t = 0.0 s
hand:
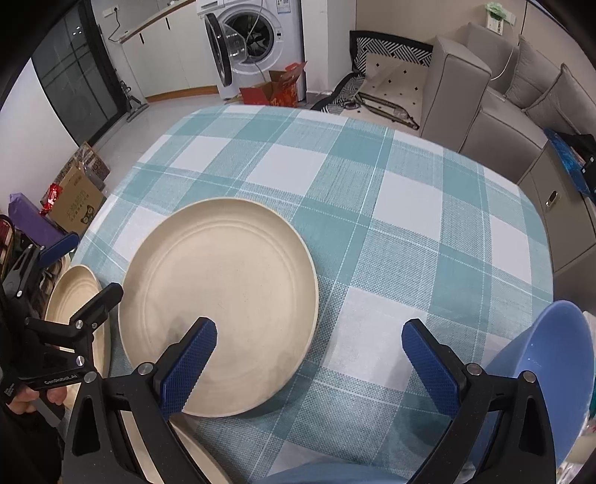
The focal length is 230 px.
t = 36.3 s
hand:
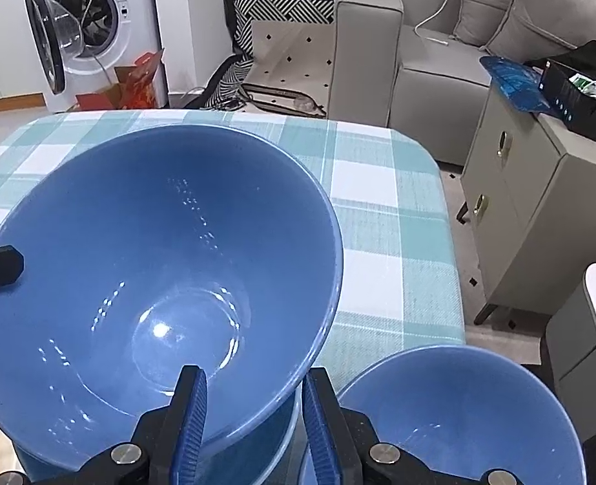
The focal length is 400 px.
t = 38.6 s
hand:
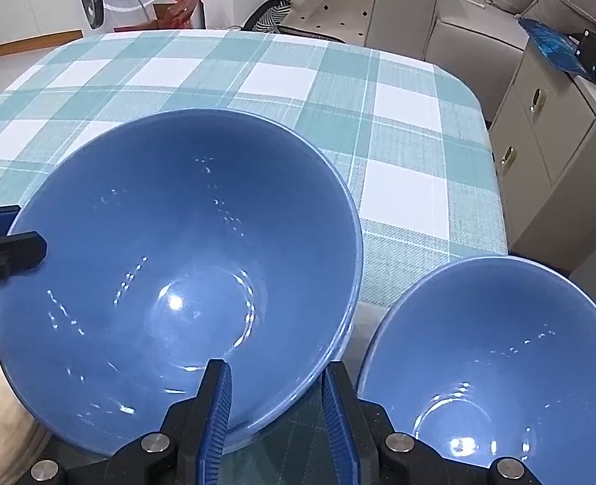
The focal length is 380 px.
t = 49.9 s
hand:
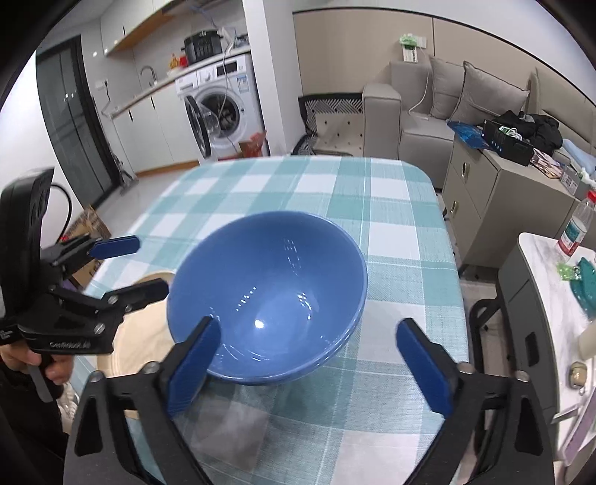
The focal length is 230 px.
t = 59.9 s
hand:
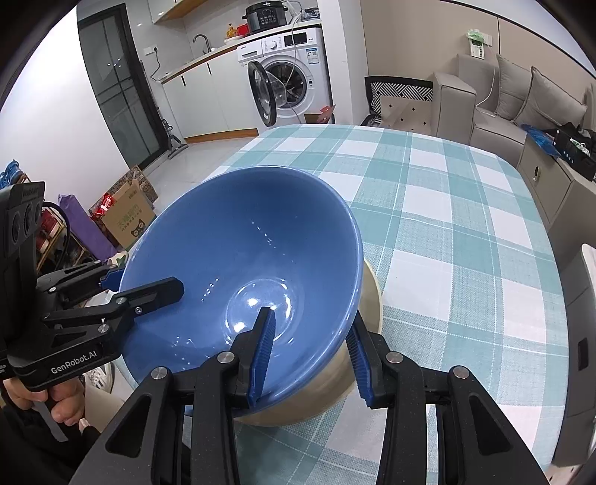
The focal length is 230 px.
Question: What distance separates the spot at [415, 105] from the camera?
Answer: Roughly 1354 millimetres.

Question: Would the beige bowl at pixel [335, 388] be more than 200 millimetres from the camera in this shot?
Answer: no

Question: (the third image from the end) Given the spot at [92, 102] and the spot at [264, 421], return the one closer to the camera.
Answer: The spot at [264, 421], it seems.

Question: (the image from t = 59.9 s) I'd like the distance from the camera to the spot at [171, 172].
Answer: That's 1684 millimetres.

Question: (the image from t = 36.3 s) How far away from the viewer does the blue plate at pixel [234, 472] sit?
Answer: It's 160 millimetres away.

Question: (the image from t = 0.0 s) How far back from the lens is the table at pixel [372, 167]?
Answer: The camera is 255 millimetres from the table at pixel [372, 167].

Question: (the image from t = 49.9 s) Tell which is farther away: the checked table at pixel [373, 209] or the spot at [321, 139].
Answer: The spot at [321, 139], by depth.

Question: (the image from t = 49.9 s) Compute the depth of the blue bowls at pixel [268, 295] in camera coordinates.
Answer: The camera is 245 millimetres from the blue bowls at pixel [268, 295].

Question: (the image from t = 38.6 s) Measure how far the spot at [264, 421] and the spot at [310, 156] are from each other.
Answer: They're about 113 millimetres apart.

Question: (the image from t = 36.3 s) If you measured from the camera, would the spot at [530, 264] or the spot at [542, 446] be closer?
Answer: The spot at [542, 446] is closer.

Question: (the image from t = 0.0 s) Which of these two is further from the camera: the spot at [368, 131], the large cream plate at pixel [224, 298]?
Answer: The spot at [368, 131] is further away.

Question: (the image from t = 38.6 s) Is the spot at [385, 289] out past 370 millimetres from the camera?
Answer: no

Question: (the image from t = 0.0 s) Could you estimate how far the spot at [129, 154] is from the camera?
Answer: I'd say 1098 millimetres.

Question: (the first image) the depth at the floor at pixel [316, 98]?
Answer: It's about 1051 millimetres away.

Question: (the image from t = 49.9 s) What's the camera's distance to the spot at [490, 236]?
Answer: The spot at [490, 236] sits about 538 millimetres away.

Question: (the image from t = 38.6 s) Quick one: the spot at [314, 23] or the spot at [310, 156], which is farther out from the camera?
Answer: The spot at [314, 23] is farther.

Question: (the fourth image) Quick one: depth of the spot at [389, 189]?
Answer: Roughly 414 millimetres.

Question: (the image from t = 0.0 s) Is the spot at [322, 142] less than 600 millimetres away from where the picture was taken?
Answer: yes

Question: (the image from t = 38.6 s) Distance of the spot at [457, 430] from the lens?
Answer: About 181 millimetres.

